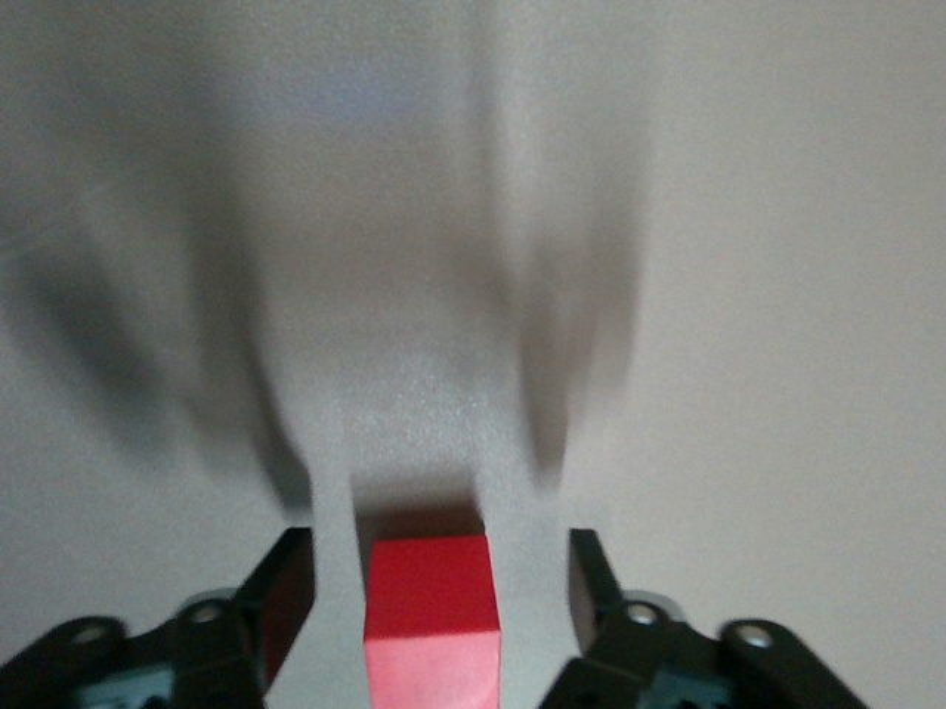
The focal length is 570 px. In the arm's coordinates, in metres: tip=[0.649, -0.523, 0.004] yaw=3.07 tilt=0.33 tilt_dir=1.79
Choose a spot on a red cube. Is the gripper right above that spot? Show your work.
Red cube: at (432, 619)
Where the gripper would land: (441, 577)
Offset right in the picture: about -0.002 m
Offset up in the picture: about 0.014 m (as if seen from straight overhead; perspective puts the point's pixel below the landing spot)
Picture right, in the arm's axes = (cos(yaw), sin(yaw)) = (cos(3.07), sin(3.07)) = (-0.997, 0.072)
Picture up, in the arm's axes = (-sin(yaw), cos(yaw)) = (-0.072, -0.997)
Move = offset right * picture right + offset up * picture up = -0.002 * (-0.997, 0.072) + 0.014 * (-0.072, -0.997) = (0.001, -0.014) m
New position = tip + move = (0.649, -0.523) + (0.001, -0.014) = (0.650, -0.537) m
Length of the move = sqrt(0.001^2 + (-0.014)^2) = 0.014 m
Lined up (within 0.02 m)? 0.014 < 0.02, so yes
